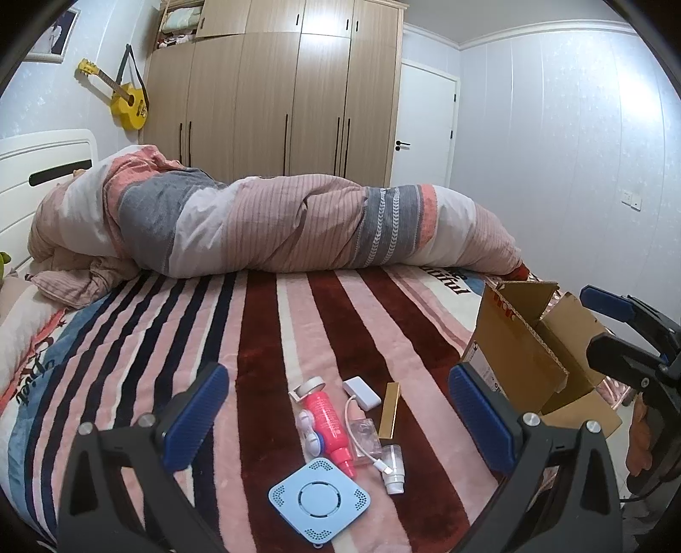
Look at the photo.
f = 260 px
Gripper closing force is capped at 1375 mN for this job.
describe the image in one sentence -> A bedroom seen from between gripper fingers, with a few small items and an open box on a striped bed and a rolled-up quilt behind them.
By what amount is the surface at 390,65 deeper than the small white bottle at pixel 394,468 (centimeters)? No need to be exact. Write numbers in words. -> One hundred thirty-five centimetres.
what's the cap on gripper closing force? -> 1375 mN
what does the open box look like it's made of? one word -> Cardboard
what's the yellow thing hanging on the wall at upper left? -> a small guitar or ukulele
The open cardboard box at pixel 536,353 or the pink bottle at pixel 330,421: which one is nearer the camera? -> The open cardboard box.
